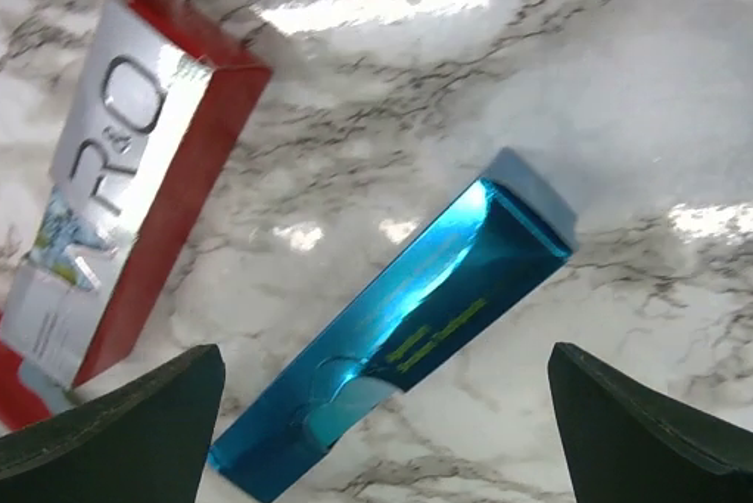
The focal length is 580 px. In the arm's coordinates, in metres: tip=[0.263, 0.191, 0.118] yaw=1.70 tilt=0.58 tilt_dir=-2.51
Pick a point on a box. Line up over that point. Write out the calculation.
Box: at (168, 92)
Where the gripper would land: (436, 286)
Gap right in the image ≈ -0.099 m
Gap up in the image ≈ 0.063 m
Image right, in the arm's axes = (cos(yaw), sin(yaw)) = (cos(1.70), sin(1.70)) = (-0.129, 0.992)
Image up, in the arm's axes = (-sin(yaw), cos(yaw)) = (-0.992, -0.129)
Move = gap right × image right + gap up × image up = -0.099 × (-0.129, 0.992) + 0.063 × (-0.992, -0.129) = (-0.050, -0.106) m
Target = tip + move = (0.263, 0.191) + (-0.050, -0.106) = (0.213, 0.085) m
Distance to move = √((-0.050)² + (-0.106)²) = 0.117 m
Lined up to begin with (within 0.02 m)? 0.117 ≥ 0.02, so no
